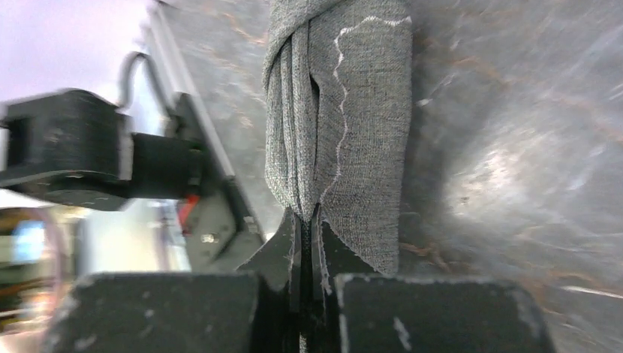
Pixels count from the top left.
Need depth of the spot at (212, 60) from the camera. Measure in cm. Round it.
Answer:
36 cm.
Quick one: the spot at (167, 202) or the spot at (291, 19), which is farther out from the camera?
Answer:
The spot at (167, 202).
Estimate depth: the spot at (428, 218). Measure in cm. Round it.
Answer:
17 cm.
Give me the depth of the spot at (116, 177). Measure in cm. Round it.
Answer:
25 cm.
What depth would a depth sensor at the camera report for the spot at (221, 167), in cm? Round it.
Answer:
32 cm.
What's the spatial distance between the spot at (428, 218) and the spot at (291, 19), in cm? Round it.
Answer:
12 cm.
